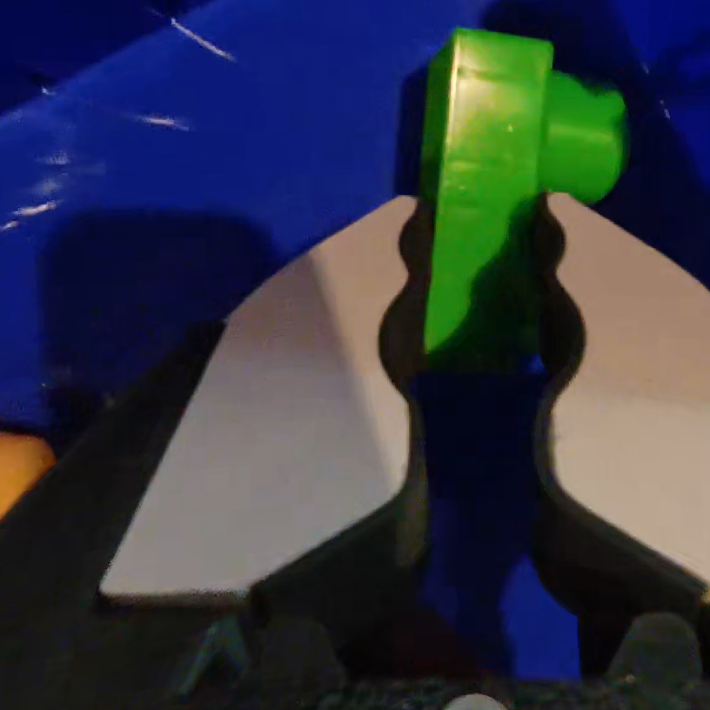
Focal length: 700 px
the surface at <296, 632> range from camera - 6.4 cm
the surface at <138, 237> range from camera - 16.8 cm
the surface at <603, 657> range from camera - 16.8 cm
